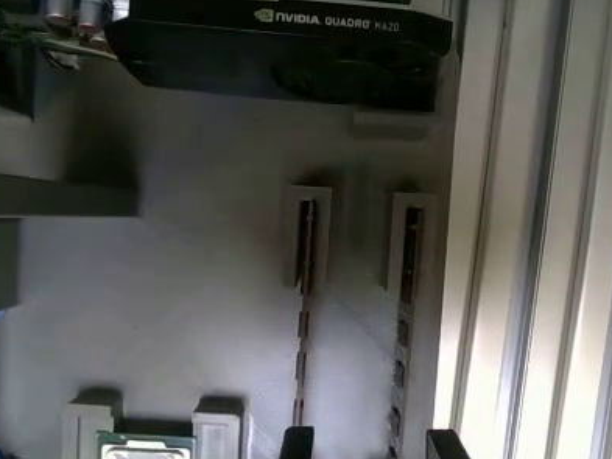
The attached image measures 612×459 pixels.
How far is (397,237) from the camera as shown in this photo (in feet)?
0.728

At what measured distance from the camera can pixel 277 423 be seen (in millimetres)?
232

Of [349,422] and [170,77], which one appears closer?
[170,77]

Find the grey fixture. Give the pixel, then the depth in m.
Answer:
(187, 265), 0.231 m

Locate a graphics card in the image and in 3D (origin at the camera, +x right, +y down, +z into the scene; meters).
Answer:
[282, 30], at (-0.006, -0.049, 0.155)

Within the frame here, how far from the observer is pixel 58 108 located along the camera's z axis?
0.230m

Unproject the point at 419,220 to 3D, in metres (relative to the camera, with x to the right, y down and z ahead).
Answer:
(0.040, -0.003, 0.218)

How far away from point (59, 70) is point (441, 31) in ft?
0.472

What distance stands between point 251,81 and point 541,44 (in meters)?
0.113

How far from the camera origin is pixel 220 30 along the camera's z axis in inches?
6.17

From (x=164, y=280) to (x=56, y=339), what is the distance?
47 millimetres

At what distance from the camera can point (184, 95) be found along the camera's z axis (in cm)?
22.9

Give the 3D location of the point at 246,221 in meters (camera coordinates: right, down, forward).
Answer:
(-0.022, -0.003, 0.230)

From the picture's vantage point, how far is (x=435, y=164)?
22.9 centimetres

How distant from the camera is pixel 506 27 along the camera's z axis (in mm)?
231

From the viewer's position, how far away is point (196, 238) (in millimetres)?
231

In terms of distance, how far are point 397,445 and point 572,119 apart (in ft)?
0.457

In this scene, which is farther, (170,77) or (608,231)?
(608,231)
